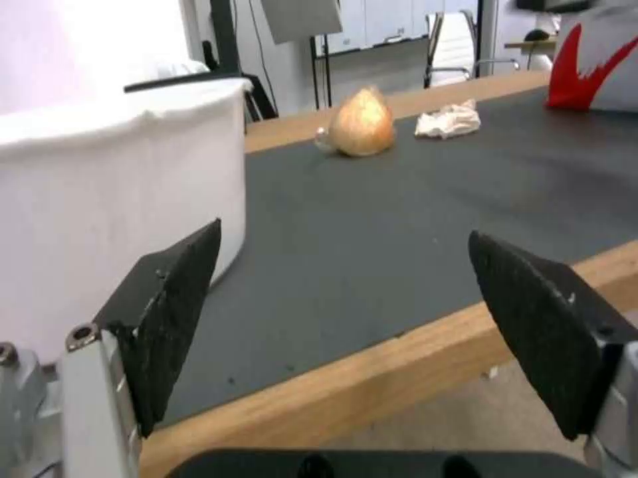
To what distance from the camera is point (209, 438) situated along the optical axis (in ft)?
0.495

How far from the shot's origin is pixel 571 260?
0.210 m

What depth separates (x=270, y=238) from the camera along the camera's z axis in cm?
27.8

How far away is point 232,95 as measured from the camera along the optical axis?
0.664ft

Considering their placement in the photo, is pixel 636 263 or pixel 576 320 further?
pixel 636 263

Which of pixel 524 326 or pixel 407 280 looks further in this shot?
pixel 407 280

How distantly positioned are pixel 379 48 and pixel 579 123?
288.9 cm

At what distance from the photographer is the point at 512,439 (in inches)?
39.95

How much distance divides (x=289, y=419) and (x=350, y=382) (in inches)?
1.33

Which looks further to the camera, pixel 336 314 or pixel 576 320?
pixel 336 314

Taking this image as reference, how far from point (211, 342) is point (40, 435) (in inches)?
4.68

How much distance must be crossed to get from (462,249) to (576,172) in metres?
0.173

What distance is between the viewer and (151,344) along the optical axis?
8.3cm

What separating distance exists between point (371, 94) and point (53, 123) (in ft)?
1.125

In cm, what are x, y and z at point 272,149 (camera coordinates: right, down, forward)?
(-7.1, -10.9, 51.4)

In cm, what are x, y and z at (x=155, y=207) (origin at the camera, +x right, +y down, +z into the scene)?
(-8.8, -1.3, 17.5)

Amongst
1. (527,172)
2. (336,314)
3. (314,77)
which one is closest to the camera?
(336,314)

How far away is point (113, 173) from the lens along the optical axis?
0.510 feet

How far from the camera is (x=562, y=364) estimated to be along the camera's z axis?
0.082 metres

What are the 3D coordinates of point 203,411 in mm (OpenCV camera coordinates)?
(-56, 63, 157)

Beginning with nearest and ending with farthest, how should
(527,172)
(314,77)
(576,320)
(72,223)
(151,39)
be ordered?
(576,320)
(72,223)
(527,172)
(151,39)
(314,77)

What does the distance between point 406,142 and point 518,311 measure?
374mm

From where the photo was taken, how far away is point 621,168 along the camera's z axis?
0.301 m
